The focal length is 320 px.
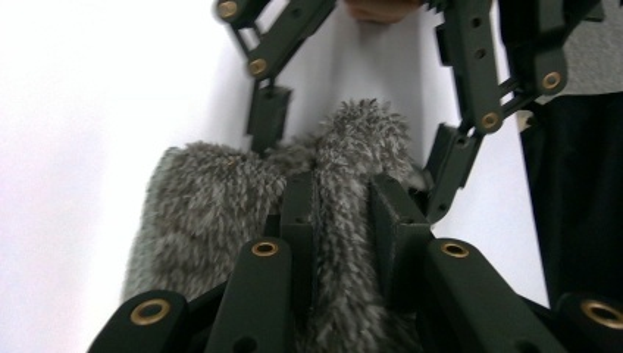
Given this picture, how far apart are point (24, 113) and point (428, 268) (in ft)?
0.67

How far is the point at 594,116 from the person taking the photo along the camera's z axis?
275mm

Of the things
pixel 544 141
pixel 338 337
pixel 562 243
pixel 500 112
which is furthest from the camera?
pixel 544 141

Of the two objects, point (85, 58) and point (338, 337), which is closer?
point (338, 337)

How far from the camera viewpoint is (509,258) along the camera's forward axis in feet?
0.49

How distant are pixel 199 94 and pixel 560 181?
26.0cm

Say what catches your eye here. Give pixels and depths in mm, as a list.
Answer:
- fuzzy cloth (206, 199): 86 mm

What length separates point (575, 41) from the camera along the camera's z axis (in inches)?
40.10

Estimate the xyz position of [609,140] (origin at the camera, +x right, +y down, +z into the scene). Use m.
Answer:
(0.225, -0.027, 0.239)

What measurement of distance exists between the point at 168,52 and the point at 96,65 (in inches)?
1.54

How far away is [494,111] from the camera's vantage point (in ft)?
0.38

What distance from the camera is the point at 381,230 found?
76 millimetres

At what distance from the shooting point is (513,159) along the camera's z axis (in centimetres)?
16.4

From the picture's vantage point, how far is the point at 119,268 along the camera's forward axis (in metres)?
0.14

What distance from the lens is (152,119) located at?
16.5cm

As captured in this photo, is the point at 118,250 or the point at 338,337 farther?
the point at 118,250

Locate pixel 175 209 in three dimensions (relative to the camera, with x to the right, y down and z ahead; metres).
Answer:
(-0.037, 0.009, 0.086)

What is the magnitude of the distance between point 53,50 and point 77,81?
2.6 centimetres
